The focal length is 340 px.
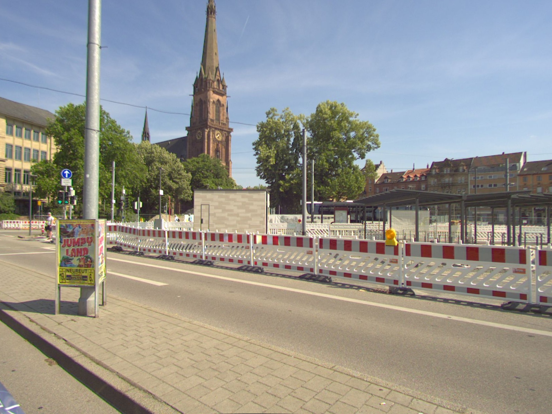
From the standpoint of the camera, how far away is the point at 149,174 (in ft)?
207

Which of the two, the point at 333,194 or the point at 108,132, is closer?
the point at 333,194

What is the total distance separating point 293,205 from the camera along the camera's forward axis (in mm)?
60698

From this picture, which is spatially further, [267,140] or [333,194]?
[267,140]

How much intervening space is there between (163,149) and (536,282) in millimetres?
67439

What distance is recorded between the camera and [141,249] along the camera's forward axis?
552 inches

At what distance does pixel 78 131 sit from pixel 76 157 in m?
5.22

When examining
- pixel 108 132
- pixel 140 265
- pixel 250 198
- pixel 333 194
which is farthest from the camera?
pixel 108 132

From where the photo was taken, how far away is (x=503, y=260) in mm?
6369

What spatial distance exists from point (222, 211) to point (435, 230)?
530 inches

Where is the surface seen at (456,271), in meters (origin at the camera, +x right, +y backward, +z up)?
(5.85, -11.55, -2.04)

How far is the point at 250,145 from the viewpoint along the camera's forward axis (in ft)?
206

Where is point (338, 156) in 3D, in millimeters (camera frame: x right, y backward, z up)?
(9946, -55944, 7983)

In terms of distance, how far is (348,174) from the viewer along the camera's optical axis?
54743 millimetres

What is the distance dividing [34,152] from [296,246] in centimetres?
7725

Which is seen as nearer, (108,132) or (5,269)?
(5,269)

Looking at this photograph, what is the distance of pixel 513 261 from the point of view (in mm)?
6296

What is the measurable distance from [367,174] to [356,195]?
312 inches

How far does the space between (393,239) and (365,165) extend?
127ft

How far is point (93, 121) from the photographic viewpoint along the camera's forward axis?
450 centimetres

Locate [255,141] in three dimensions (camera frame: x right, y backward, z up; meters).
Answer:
(-4.06, -66.04, 12.18)

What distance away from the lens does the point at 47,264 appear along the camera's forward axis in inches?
404

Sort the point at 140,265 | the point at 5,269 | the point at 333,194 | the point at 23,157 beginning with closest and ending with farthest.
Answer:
1. the point at 5,269
2. the point at 140,265
3. the point at 333,194
4. the point at 23,157
